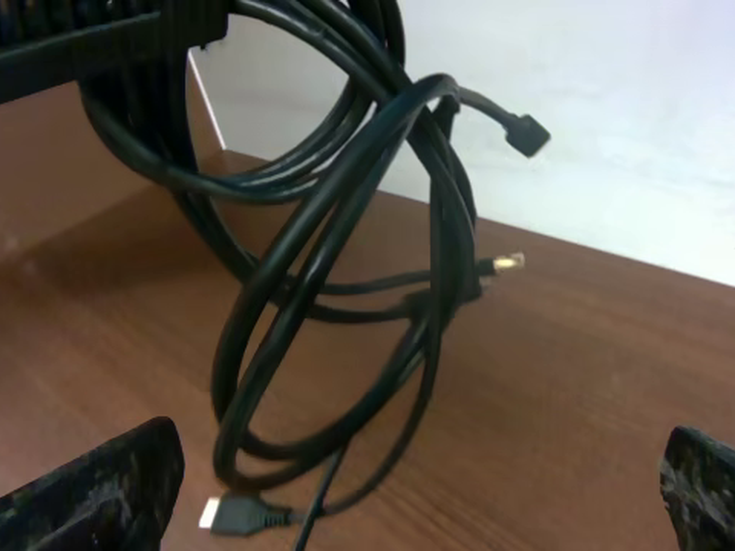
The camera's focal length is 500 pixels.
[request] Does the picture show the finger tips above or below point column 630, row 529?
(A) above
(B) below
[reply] (A)
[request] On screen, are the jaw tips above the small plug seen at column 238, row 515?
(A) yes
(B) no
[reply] (A)
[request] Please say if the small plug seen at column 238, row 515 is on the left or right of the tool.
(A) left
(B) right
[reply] (A)
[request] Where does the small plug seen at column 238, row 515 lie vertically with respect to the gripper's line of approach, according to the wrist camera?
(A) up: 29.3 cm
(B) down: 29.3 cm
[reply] (B)
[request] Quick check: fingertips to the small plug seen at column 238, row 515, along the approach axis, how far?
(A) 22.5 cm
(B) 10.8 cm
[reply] (A)
